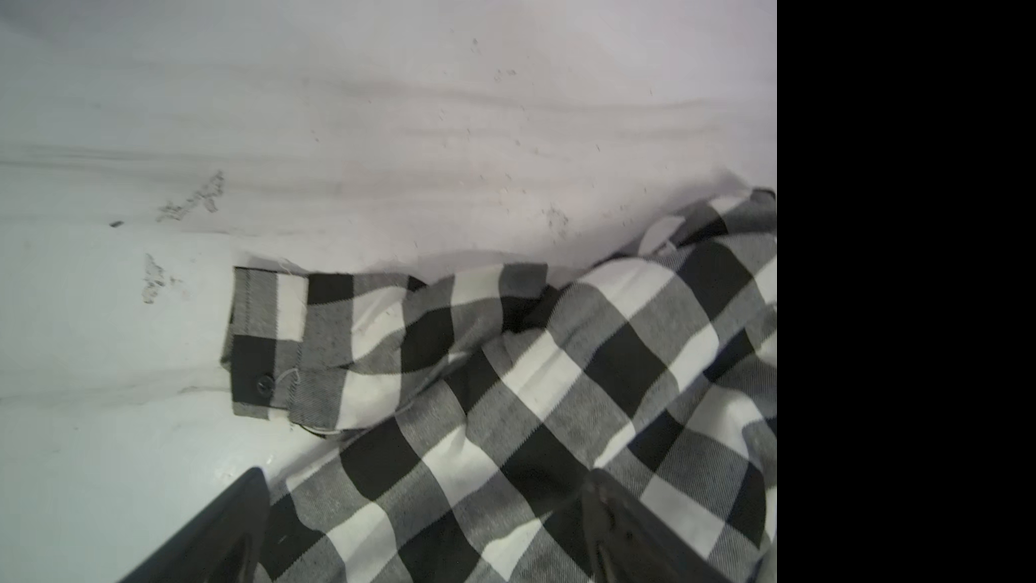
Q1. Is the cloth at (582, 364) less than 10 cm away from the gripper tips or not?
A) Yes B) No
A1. B

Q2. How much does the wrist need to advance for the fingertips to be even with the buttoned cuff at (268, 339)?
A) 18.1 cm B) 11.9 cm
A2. B

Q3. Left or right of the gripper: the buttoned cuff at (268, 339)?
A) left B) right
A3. A

